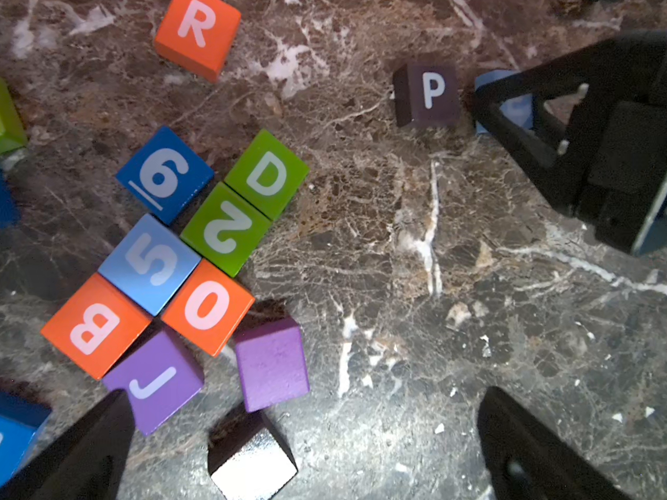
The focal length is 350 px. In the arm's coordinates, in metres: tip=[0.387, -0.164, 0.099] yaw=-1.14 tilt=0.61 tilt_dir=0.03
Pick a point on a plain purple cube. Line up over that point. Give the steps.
Plain purple cube: at (272, 365)
Where the gripper would land: (264, 339)
Gap right in the image ≈ 0.004 m
Gap up in the image ≈ -0.011 m
Image right, in the arm's axes = (cos(yaw), sin(yaw)) = (cos(-1.14), sin(-1.14)) = (0.418, -0.909)
Image up, in the arm's axes = (-sin(yaw), cos(yaw)) = (0.909, 0.418)
Move = gap right × image right + gap up × image up = 0.004 × (0.418, -0.909) + (-0.011) × (0.909, 0.418) = (-0.008, -0.008) m
New position = tip + move = (0.387, -0.164) + (-0.008, -0.008) = (0.379, -0.172) m
Distance to move = √((-0.008)² + (-0.008)²) = 0.011 m
Lined up before the move (within 0.02 m)? 0.011 < 0.02, so yes
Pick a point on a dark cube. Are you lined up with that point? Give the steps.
Dark cube: at (250, 466)
Where the gripper would land: (264, 339)
Gap right in the image ≈ -0.006 m
Gap up in the image ≈ -0.050 m
Image right, in the arm's axes = (cos(yaw), sin(yaw)) = (cos(-1.14), sin(-1.14)) = (0.418, -0.909)
Image up, in the arm's axes = (-sin(yaw), cos(yaw)) = (0.909, 0.418)
Move = gap right × image right + gap up × image up = -0.006 × (0.418, -0.909) + (-0.050) × (0.909, 0.418) = (-0.048, -0.015) m
New position = tip + move = (0.387, -0.164) + (-0.048, -0.015) = (0.339, -0.179) m
Distance to move = √((-0.048)² + (-0.015)²) = 0.050 m
Lined up (within 0.02 m)? 0.050 ≥ 0.02, so no
